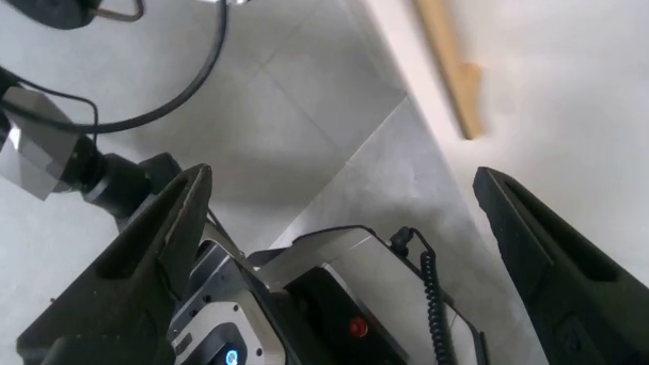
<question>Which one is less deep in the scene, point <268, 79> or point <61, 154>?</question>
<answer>point <61, 154></answer>
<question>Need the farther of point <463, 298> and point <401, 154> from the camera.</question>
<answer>point <401, 154></answer>
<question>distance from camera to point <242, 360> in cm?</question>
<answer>36.8 cm</answer>
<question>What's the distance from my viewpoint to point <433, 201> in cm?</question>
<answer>86.6 cm</answer>
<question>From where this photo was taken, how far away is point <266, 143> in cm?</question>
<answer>90.4 cm</answer>
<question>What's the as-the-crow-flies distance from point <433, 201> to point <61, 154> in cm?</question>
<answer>74.7 cm</answer>
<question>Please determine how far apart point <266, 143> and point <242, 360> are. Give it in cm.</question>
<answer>61.2 cm</answer>
